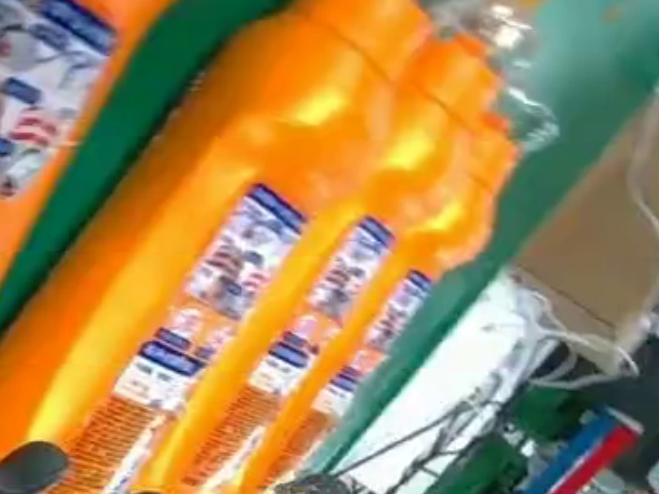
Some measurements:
Looking through the camera, point column 391, row 267 is about 44 cm away.
Looking through the camera, point column 658, row 247 is about 79 cm away.
Looking through the camera, point column 284, row 108 is about 30 cm away.
Looking through the camera, point column 149, row 347 is about 31 cm away.
Looking through the camera, point column 131, row 304 is about 29 cm away.
Looking through the camera, point column 296, row 273 is about 37 cm away.
